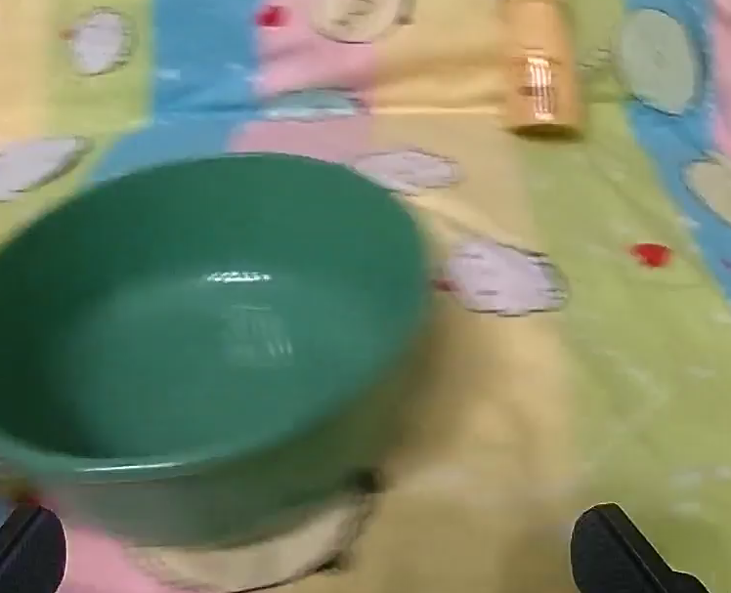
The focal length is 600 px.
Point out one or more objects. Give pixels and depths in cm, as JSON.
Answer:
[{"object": "basin", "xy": [187, 330], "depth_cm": 31.5}]

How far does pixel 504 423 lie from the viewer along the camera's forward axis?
0.264 m

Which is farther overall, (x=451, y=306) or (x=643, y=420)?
(x=451, y=306)

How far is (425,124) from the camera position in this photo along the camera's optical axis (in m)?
0.521

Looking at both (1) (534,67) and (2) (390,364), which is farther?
(1) (534,67)

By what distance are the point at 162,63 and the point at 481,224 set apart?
15.24 inches

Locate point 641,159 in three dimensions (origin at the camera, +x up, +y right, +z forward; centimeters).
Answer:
(12.2, 24.4, 48.4)

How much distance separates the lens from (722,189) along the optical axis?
0.467 m

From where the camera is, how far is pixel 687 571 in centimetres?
20.2

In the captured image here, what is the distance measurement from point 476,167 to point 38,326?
12.93 inches

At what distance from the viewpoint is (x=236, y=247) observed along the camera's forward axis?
32.7 centimetres

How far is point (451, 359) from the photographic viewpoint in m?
0.295

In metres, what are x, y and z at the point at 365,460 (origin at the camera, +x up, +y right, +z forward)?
(-0.066, 0.001, 0.237)

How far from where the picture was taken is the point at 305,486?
205 mm

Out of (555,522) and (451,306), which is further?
(451,306)

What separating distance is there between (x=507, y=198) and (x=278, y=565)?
0.987 ft

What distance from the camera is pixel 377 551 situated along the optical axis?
21.5cm

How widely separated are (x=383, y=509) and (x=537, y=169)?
1.044ft
